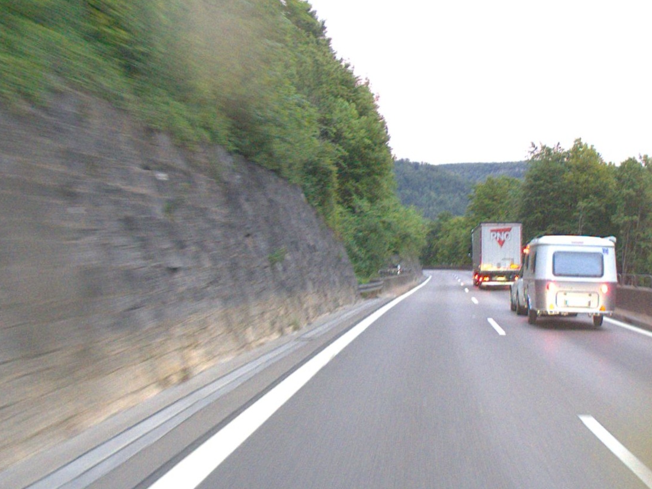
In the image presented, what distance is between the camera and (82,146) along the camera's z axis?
11.6 meters

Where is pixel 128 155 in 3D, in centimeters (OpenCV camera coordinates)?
(-266, -114, 1333)

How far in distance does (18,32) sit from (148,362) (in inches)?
145

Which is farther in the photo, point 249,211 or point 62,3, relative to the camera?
point 249,211

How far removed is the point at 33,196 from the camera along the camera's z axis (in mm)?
9451

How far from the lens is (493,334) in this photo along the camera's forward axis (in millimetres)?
21019

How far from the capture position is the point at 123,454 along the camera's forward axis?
7.85 metres

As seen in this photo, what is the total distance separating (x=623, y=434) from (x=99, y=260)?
581 centimetres

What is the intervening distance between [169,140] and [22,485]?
32.3 feet

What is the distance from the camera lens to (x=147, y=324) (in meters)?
11.5

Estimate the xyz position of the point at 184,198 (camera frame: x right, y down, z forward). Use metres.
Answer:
(-2.23, -0.70, 15.47)

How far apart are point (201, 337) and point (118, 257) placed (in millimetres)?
2544

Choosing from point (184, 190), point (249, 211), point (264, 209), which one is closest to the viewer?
point (184, 190)

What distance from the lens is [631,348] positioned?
17671 millimetres

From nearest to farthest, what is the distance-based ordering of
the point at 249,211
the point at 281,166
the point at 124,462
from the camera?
1. the point at 124,462
2. the point at 249,211
3. the point at 281,166

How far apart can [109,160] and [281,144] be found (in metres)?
14.8

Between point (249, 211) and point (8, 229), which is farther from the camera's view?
point (249, 211)

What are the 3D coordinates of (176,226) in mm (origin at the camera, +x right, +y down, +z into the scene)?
(-2193, -255, 14477)

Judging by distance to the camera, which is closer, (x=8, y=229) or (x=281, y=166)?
(x=8, y=229)

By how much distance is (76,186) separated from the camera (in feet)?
35.7

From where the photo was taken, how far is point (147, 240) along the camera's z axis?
12741mm

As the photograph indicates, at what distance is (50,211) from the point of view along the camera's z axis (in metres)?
9.79

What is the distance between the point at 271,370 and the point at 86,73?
4.49m
